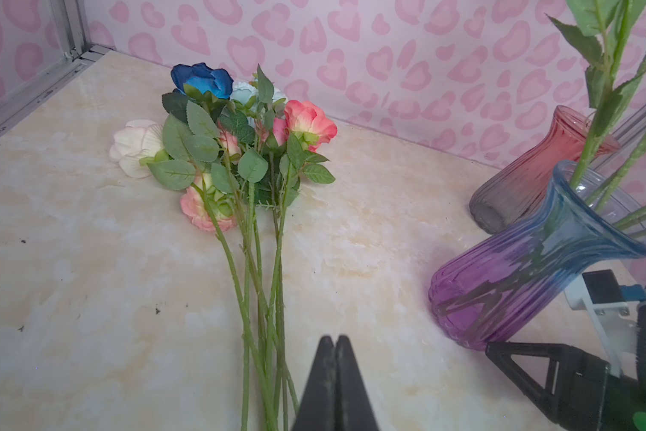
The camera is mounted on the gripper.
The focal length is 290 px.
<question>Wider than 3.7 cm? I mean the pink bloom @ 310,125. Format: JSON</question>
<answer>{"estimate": true}</answer>
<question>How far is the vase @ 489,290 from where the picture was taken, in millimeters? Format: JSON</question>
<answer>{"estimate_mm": 314}</answer>
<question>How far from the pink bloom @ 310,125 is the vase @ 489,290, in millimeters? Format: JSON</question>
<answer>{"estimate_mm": 307}</answer>
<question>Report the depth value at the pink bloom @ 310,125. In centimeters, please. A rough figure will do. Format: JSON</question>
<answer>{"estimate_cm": 43}</answer>
